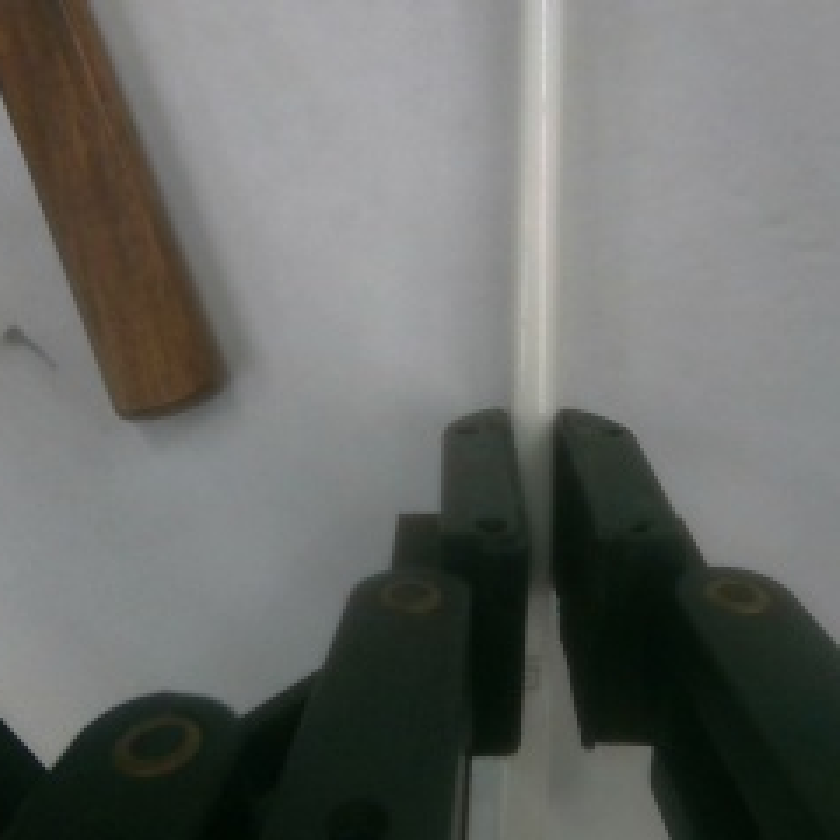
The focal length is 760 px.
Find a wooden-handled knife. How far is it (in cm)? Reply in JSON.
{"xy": [40, 36], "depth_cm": 10.2}
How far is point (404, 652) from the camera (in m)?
0.06
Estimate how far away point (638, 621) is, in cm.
7.2
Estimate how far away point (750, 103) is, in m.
0.11
